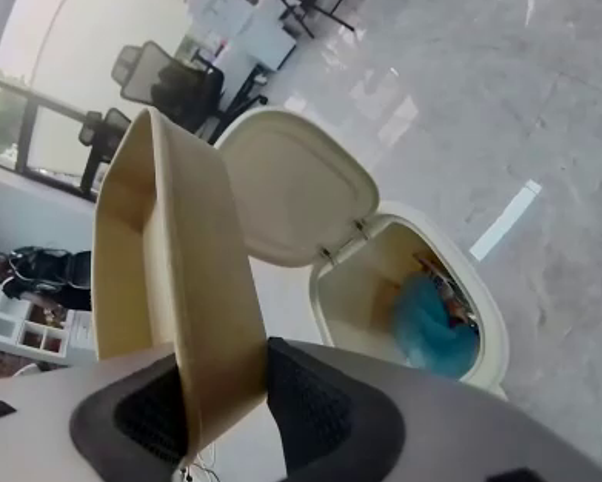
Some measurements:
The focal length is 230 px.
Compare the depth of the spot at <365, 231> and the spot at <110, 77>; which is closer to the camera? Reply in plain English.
Comparing the spot at <365, 231> with the spot at <110, 77>, the nearer to the camera is the spot at <365, 231>.
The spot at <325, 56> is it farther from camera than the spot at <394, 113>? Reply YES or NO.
YES
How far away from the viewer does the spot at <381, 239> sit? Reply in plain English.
The spot at <381, 239> appears at a camera distance of 36.7 centimeters.
